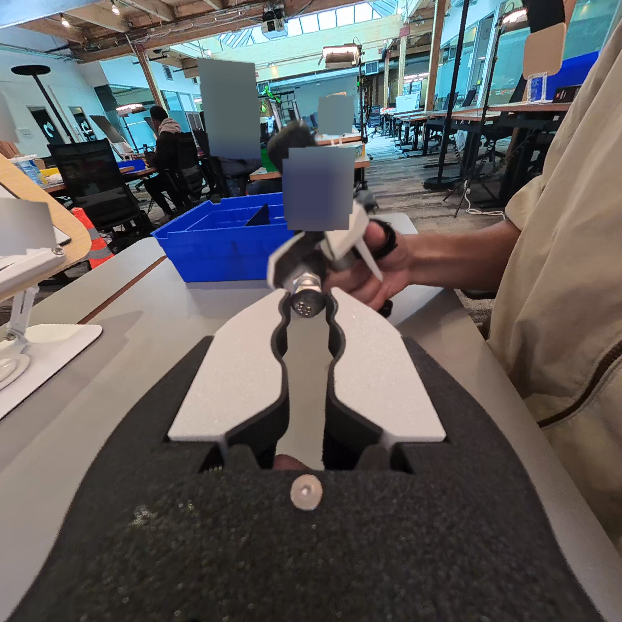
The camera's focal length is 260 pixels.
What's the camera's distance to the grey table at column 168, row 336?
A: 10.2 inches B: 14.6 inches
B
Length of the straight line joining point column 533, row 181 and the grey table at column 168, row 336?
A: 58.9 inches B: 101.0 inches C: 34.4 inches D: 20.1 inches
D
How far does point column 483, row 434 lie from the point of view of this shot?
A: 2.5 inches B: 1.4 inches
A
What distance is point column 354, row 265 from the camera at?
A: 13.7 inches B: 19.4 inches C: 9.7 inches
C
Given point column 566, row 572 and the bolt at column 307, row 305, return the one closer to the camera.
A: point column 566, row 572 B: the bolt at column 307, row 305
A
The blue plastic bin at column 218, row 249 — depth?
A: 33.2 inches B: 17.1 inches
B
